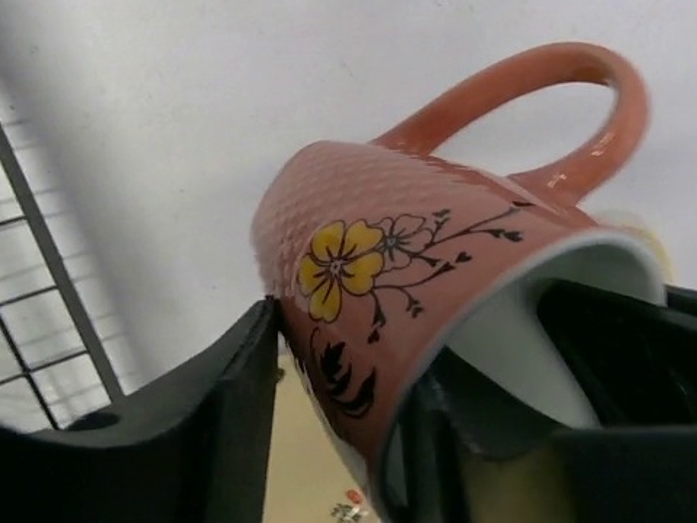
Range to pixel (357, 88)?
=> about 350 millimeters
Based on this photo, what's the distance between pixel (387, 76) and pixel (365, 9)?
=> about 42 millimeters
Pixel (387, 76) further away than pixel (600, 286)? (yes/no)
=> yes
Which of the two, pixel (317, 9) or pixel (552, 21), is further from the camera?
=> pixel (552, 21)
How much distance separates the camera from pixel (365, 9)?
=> about 344 millimeters
